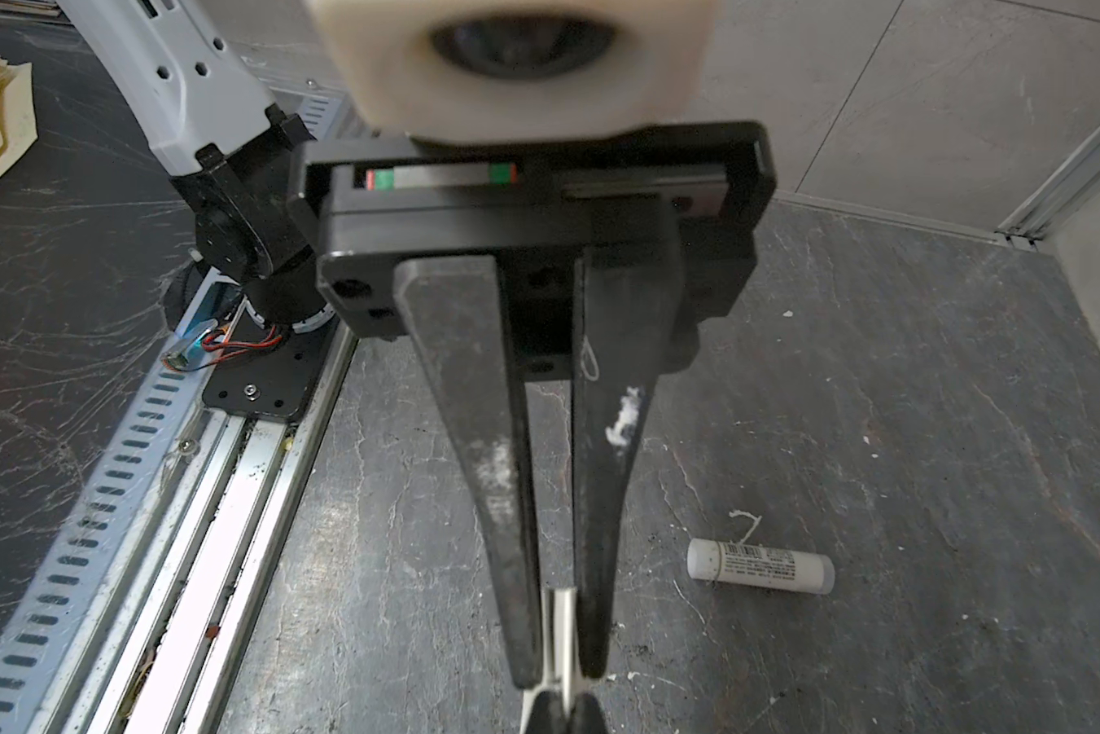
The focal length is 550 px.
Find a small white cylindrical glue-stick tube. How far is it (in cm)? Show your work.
Location: (715, 561)
Edges: (687, 557), (834, 575)
Apparent span = sqrt((834 - 687)^2 + (575 - 557)^2) = 148 px
Physical span ≈ 10.3 cm
Distance = focal length * physical span / apparent span = 550 * 10.3 / 148 = 38.3 cm
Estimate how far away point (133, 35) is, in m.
0.275
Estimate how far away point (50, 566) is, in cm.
33.9
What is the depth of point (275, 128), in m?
0.330
